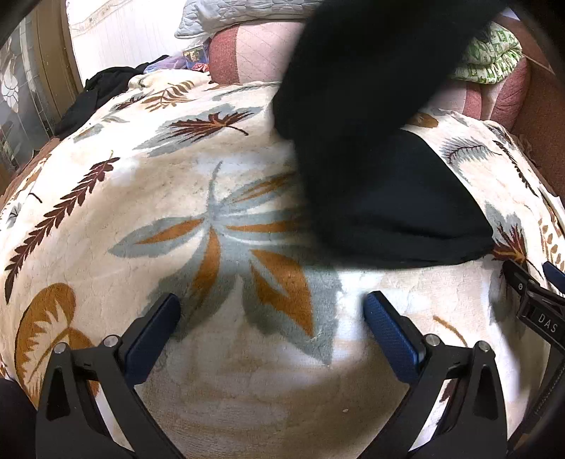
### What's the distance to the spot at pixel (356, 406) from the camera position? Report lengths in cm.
6.7 cm

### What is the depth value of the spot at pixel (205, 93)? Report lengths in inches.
14.7 in

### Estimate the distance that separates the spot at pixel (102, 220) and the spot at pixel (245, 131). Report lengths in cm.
17.3 cm

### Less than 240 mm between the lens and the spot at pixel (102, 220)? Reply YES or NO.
YES

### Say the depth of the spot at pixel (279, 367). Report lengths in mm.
83 mm

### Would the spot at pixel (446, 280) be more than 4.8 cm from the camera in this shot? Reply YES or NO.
YES

